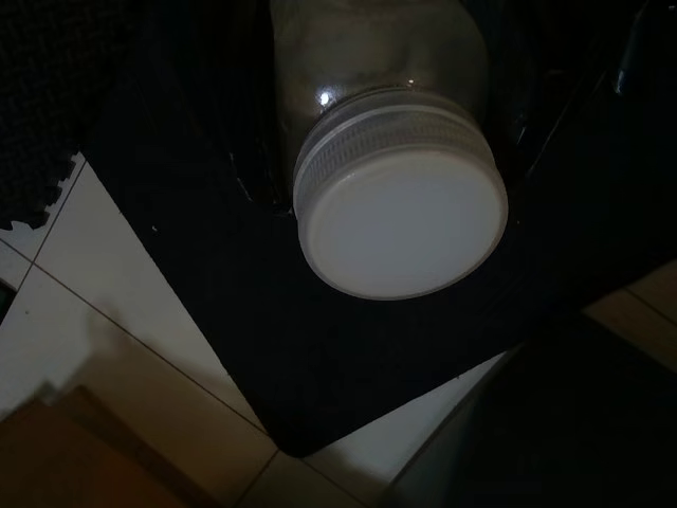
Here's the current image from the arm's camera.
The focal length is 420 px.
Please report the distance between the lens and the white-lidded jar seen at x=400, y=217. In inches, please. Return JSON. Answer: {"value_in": 2.7}
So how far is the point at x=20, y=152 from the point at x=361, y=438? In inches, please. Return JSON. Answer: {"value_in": 26.5}
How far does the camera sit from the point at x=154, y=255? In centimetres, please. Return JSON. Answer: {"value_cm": 63.8}
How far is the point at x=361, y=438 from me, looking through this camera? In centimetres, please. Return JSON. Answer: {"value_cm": 66.4}
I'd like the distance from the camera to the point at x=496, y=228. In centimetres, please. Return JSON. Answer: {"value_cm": 7.2}
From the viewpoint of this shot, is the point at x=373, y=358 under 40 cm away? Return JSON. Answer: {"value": false}
